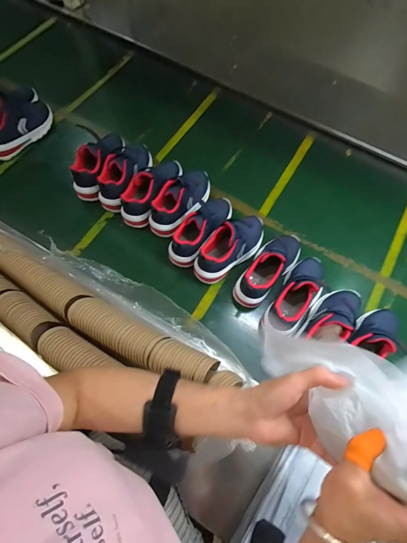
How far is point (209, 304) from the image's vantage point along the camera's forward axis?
66.2 centimetres

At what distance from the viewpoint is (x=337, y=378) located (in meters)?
0.27

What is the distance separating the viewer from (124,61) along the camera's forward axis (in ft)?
3.26

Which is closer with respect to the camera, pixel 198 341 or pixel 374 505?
pixel 374 505

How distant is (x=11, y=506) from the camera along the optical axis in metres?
0.16

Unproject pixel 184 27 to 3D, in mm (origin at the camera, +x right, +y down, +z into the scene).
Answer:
(-74, -991, 1212)

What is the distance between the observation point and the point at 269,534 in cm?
27.4

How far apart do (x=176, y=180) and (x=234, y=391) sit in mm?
542

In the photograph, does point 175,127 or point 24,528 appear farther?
point 175,127

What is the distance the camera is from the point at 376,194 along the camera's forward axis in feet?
2.67

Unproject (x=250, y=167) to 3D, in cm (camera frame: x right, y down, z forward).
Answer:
(14.9, -31.7, 87.9)

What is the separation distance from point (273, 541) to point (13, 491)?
262mm

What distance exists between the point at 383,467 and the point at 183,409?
0.19m

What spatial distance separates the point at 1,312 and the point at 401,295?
2.789 ft

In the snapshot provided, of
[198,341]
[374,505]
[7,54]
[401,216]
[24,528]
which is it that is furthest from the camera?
[7,54]

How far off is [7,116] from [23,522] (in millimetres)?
928

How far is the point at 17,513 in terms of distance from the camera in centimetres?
15.6

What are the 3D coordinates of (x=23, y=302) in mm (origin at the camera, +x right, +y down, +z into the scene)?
(-320, 57, 498)

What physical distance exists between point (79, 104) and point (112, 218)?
46.2cm

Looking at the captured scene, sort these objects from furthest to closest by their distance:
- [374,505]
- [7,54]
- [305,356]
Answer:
[7,54]
[305,356]
[374,505]

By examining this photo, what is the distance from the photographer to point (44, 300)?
20.13 inches

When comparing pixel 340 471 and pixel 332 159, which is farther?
pixel 332 159

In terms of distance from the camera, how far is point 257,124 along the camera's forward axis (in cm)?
90.6
